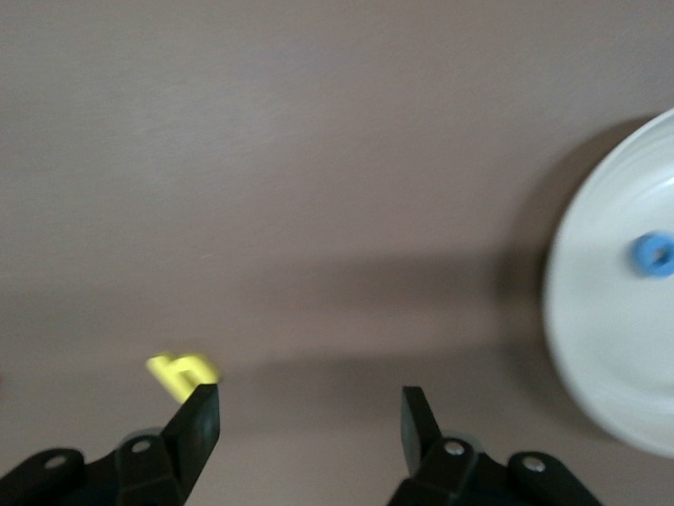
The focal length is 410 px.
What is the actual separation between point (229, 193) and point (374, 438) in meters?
0.17

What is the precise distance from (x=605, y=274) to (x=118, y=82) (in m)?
0.29

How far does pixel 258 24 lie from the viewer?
216 mm

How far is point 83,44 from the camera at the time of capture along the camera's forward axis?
0.22 m

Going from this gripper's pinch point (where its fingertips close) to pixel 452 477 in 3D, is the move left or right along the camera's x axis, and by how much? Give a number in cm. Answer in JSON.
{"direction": "right", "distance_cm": 3.8}

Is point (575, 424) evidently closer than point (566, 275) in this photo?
No

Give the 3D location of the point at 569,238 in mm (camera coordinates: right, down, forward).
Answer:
(122, -8, 216)

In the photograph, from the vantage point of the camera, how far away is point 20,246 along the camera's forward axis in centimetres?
23.0

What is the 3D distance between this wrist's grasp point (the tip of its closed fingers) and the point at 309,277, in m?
0.09

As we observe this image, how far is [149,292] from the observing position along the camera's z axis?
0.23 metres

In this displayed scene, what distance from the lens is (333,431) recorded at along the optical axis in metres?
0.25

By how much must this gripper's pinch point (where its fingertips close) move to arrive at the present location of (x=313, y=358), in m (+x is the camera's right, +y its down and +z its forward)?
(-0.005, 0.002, 0.079)

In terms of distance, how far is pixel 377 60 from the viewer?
219 mm

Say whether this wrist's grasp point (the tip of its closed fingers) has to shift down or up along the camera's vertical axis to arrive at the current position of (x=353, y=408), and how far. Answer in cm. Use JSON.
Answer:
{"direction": "down", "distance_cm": 3.4}

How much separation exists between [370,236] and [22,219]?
197 millimetres

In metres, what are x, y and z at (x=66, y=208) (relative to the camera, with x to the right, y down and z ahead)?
(-0.154, -0.026, 0.228)

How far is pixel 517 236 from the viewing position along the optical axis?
233mm

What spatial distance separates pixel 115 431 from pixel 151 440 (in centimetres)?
16.6

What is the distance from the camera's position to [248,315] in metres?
0.24

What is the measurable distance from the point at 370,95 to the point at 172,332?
17.6 cm

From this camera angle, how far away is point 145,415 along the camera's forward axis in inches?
9.69

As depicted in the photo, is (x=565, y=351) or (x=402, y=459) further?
(x=402, y=459)

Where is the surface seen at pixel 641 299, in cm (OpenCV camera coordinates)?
(17.5, 2.6, 23.4)

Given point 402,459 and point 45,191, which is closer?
point 45,191

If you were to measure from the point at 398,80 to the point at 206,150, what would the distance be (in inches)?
4.39
